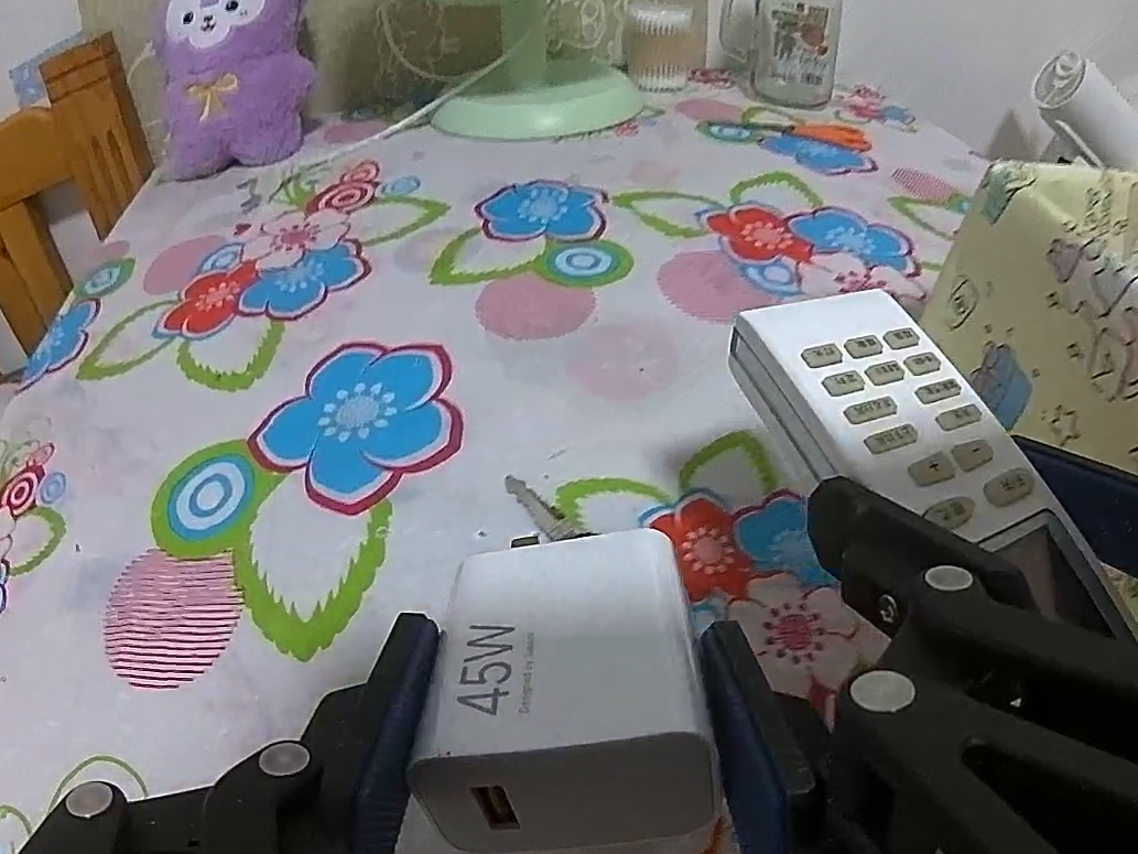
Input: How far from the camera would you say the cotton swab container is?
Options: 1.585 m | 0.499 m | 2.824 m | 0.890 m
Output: 0.499 m
